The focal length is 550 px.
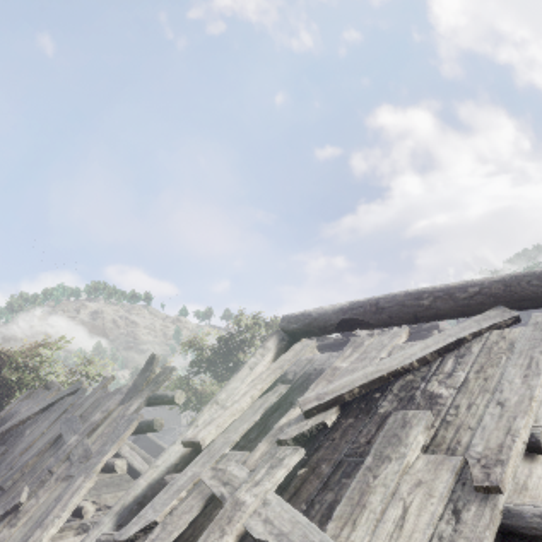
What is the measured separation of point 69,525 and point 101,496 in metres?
4.63

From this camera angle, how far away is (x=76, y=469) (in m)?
9.67

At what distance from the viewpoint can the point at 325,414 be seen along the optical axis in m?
5.91

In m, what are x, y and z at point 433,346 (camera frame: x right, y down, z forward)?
(1.74, 0.76, 6.18)

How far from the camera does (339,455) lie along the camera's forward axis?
532 cm

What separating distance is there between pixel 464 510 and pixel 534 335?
2.22 metres

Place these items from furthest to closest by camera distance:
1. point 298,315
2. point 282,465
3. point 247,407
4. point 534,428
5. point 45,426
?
1. point 45,426
2. point 298,315
3. point 247,407
4. point 282,465
5. point 534,428

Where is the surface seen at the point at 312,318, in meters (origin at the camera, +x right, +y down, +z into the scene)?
(0.64, 0.71, 9.01)

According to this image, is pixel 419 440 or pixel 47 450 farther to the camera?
pixel 47 450

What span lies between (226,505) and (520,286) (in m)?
3.92

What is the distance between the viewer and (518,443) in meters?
4.30

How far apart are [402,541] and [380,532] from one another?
18cm

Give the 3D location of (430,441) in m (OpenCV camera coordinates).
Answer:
(1.30, 1.36, 4.87)

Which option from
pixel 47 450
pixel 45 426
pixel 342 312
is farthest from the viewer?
pixel 45 426

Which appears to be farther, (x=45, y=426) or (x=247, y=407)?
(x=45, y=426)

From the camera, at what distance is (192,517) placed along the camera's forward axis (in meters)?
5.50

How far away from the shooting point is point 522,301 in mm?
6473

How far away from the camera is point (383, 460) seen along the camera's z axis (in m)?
4.74

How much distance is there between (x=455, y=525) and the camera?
12.9 ft

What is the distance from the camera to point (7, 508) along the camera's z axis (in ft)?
31.2

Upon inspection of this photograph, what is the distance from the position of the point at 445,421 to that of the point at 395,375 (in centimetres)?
106

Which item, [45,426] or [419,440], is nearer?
[419,440]

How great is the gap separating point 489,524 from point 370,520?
0.82 m
